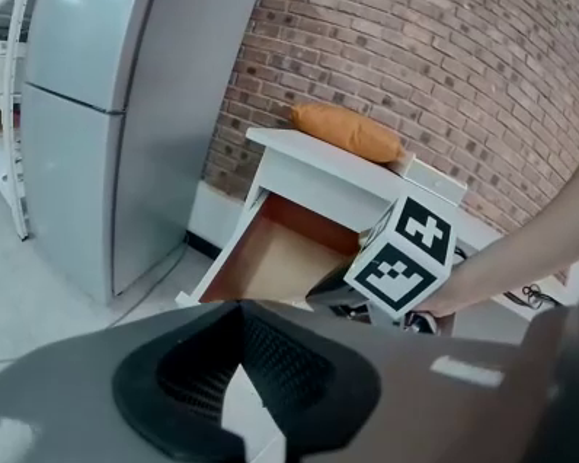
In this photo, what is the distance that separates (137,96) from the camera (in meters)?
0.35

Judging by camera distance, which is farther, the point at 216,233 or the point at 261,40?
the point at 216,233

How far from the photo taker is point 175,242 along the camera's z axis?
994 mm

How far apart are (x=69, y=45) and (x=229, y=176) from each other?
0.78 meters

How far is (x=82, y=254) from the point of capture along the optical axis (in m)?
0.51

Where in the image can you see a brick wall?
[434, 29]

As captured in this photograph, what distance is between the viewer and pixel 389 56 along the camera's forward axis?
65.7 cm

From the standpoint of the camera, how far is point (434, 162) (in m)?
0.81

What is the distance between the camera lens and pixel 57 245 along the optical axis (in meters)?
0.53

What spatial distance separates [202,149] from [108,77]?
0.55 meters

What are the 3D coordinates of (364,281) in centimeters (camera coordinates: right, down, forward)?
(6.8, 4.6, 20.2)

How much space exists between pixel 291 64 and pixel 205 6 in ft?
1.38

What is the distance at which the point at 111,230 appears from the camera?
0.48 m

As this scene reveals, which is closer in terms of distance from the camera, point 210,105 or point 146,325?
point 146,325

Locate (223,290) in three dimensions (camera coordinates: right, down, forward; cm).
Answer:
(-11.9, 11.2, 39.5)

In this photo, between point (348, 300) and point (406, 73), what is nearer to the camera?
point (348, 300)

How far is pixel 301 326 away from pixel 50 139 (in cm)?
72.7

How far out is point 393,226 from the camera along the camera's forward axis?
177mm
